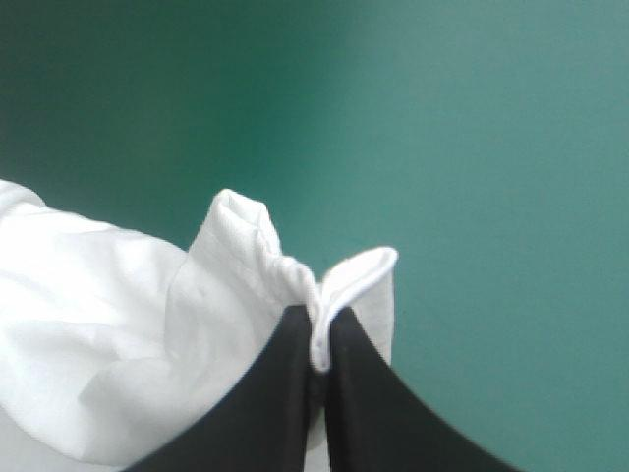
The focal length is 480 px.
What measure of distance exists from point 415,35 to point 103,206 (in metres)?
0.344

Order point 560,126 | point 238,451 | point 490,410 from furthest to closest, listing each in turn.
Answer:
point 560,126 → point 490,410 → point 238,451

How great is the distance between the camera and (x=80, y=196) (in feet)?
1.459

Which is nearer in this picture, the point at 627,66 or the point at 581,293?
the point at 581,293

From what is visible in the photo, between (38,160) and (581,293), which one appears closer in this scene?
(581,293)

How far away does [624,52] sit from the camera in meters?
0.467

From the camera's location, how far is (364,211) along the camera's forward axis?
0.419 meters

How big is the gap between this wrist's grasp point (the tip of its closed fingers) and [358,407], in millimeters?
47

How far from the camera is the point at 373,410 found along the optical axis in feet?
0.247

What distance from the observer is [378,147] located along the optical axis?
44.6 centimetres

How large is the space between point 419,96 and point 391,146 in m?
0.061

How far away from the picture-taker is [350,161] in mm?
441

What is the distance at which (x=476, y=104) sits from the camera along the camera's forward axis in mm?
456

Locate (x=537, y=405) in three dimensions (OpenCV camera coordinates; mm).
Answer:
(159, 137, 349)

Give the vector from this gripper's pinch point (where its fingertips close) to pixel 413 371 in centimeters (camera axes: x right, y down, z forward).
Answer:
(7.3, 8.6, 24.1)

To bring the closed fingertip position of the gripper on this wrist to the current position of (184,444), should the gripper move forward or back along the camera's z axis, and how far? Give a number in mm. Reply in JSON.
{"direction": "back", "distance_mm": 58}

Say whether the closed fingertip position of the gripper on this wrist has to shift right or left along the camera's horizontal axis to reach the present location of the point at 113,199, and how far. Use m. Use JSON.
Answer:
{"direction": "left", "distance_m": 0.182}

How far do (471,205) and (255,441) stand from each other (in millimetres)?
380

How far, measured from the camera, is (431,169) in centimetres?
43.2

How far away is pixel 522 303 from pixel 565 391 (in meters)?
0.067

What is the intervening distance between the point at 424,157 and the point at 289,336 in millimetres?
362

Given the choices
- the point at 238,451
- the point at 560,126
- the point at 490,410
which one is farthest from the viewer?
the point at 560,126

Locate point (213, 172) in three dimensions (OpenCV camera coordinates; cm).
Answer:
(-9.1, -3.7, 44.6)

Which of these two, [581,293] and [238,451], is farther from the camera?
[581,293]

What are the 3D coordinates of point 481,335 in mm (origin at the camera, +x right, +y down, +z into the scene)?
(127, 93, 371)

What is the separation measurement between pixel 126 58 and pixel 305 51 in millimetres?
187

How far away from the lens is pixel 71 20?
537mm
